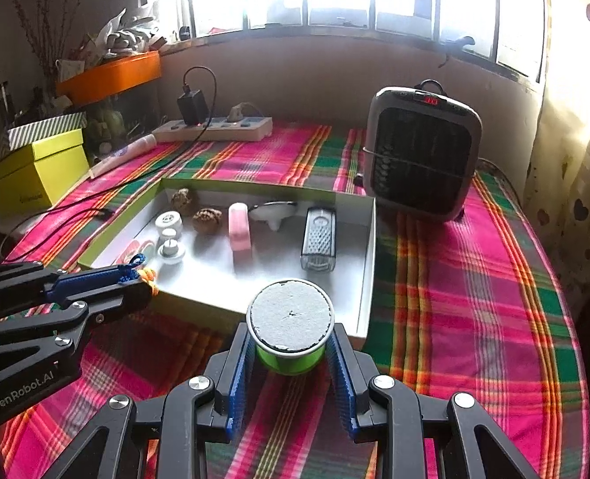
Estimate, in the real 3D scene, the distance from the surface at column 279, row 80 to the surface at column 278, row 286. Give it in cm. 56.1 centimetres
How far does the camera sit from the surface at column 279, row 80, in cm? 52.6 centimetres
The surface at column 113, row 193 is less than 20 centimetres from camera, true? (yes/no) No
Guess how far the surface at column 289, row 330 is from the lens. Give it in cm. 9.6 centimetres
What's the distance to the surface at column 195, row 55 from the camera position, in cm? 52.0 centimetres
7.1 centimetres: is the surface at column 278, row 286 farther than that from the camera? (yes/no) Yes
